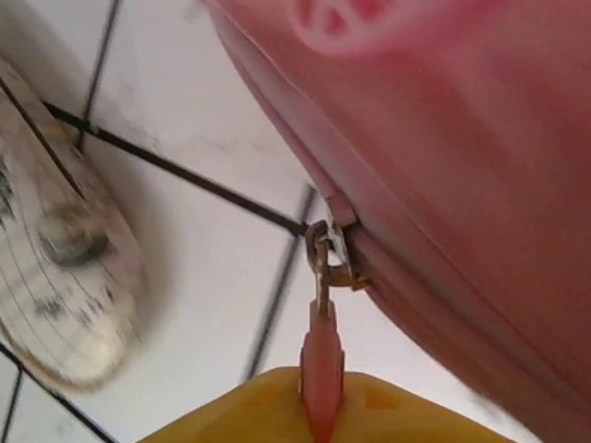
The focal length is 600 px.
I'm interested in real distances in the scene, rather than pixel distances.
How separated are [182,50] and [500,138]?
109mm

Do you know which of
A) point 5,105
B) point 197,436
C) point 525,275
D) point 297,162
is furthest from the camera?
point 5,105

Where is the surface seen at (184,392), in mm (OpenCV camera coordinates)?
(-36, 55, 195)

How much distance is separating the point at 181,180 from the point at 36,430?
0.122 m

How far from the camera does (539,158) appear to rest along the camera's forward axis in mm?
128

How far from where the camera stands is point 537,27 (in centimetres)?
12.7

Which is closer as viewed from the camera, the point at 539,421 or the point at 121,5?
the point at 539,421

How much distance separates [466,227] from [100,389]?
0.149m

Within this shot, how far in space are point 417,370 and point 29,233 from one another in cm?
11.9

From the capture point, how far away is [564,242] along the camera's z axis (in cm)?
12.5

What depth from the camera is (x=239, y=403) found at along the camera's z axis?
8.1 cm

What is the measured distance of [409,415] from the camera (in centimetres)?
7.7

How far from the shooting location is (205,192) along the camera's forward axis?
18.8cm

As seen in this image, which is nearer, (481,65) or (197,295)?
(481,65)

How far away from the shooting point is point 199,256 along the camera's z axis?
0.190 metres

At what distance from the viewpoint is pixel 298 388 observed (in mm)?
85

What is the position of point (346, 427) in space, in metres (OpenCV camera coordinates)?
(0.006, 0.025, 0.074)

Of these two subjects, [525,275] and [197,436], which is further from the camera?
[525,275]

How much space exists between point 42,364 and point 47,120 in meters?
0.084

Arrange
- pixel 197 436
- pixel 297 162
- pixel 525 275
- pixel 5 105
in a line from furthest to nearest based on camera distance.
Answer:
pixel 5 105 > pixel 297 162 > pixel 525 275 > pixel 197 436

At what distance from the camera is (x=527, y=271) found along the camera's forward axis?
12.7 cm

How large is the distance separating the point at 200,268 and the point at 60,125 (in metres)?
0.085

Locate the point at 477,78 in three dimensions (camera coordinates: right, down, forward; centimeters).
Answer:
(4.1, -3.2, 13.2)
